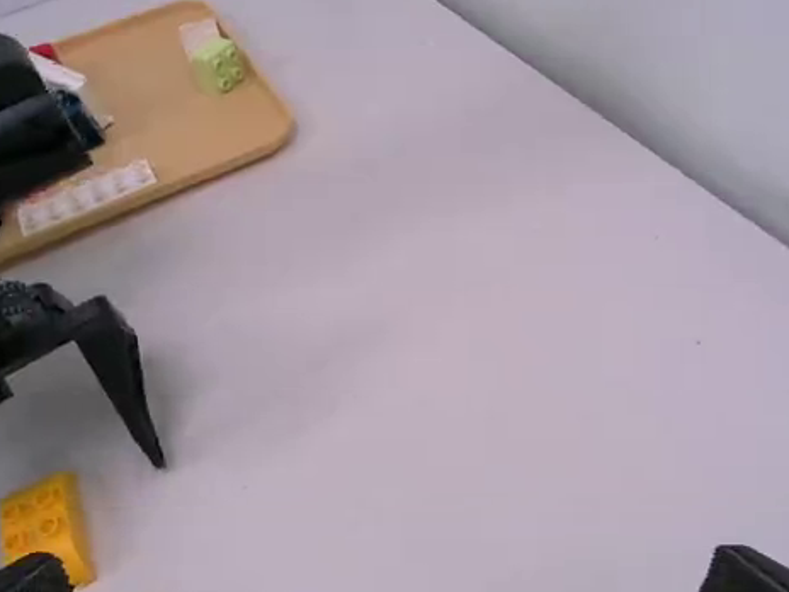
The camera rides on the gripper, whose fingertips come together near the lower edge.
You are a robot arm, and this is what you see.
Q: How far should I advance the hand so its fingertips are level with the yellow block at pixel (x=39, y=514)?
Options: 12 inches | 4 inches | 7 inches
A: 7 inches
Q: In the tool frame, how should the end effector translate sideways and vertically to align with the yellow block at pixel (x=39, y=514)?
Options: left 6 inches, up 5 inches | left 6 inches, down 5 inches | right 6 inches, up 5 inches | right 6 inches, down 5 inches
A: left 6 inches, down 5 inches
